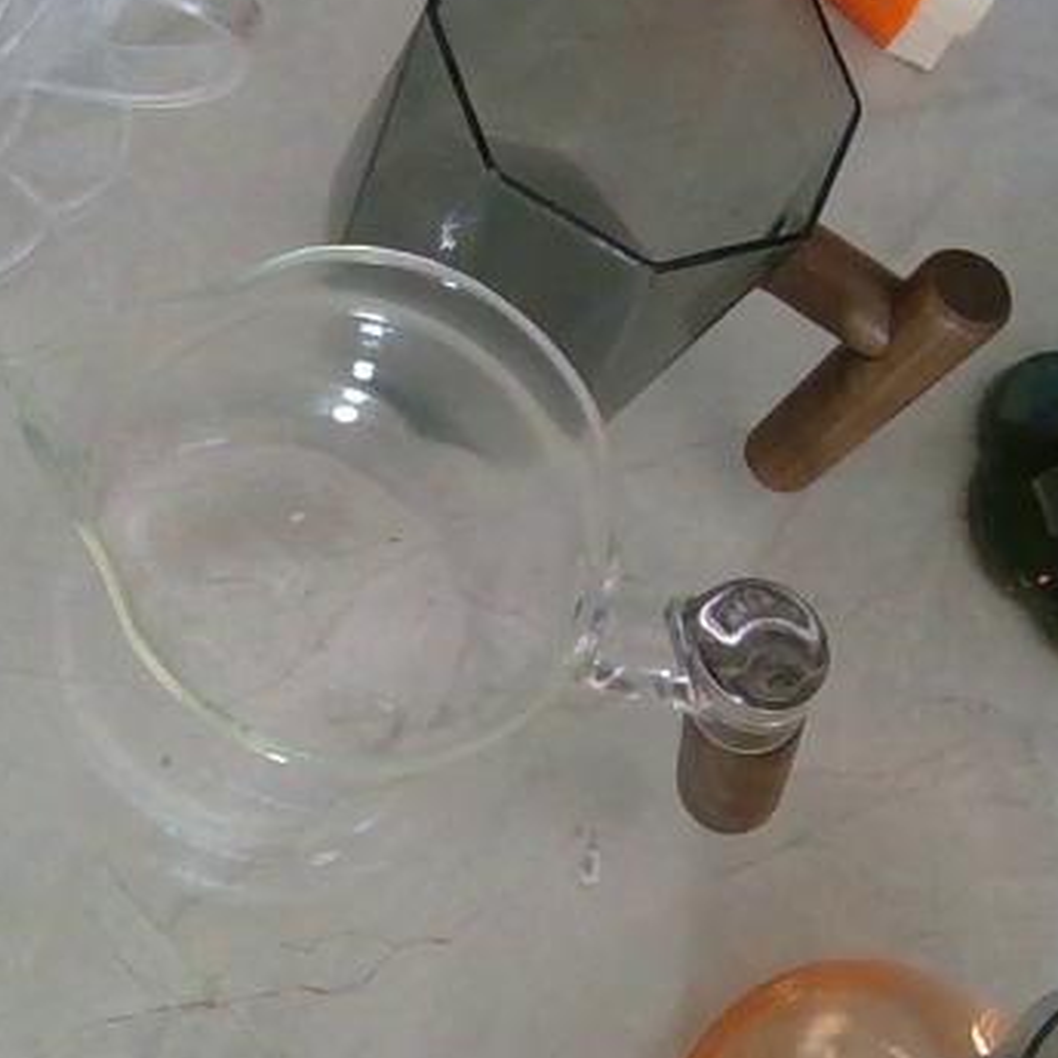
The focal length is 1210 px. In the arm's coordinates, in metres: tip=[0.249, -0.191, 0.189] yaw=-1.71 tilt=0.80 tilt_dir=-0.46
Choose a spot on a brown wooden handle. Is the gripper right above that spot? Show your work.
Brown wooden handle: pixel (951, 302)
Where the gripper would land: (212, 946)
Offset right in the image ~ 0.119 m
Offset up in the image ~ 0.114 m
Image right, in the arm's axes = (cos(yaw), sin(yaw)) = (cos(-1.71), sin(-1.71)) = (-0.139, -0.990)
Image up, in the arm's axes = (-sin(yaw), cos(yaw)) = (0.990, -0.139)
Move = offset right * image right + offset up * image up = 0.119 * (-0.139, -0.990) + 0.114 * (0.990, -0.139) = (0.096, -0.134) m
Goal = tip + move = (0.249, -0.191) + (0.096, -0.134) = (0.345, -0.325) m
Distance to move = sqrt(0.096**2 + (-0.134)**2) = 0.165 m
Lined up (within 0.02 m)? 0.165 >= 0.02, so no
